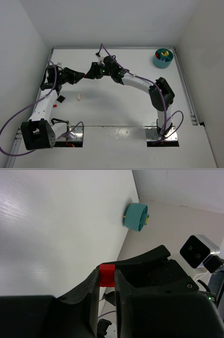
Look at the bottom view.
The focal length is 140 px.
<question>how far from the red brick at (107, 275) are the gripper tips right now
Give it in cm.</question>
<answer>0.9 cm.</answer>
